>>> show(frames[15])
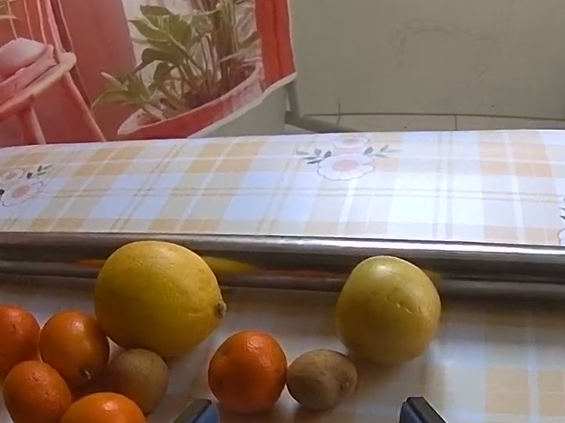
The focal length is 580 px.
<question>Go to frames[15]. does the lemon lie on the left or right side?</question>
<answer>left</answer>
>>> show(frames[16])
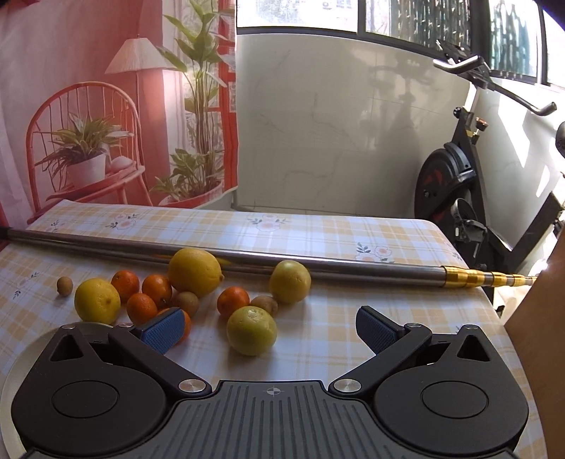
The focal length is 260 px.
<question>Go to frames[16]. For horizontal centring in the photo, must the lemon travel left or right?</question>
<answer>right</answer>
